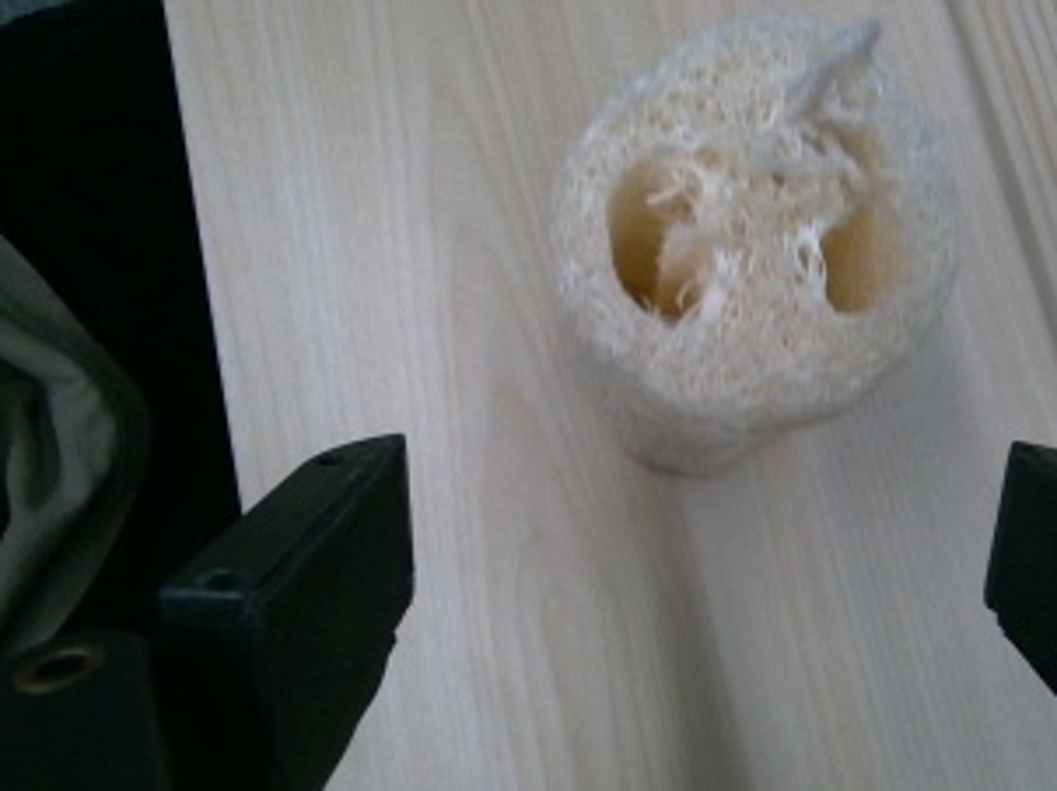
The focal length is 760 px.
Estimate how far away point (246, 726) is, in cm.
6.4
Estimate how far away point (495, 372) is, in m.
0.193
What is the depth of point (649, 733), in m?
0.179
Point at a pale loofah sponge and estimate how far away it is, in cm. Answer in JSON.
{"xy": [757, 194], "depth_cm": 11.2}
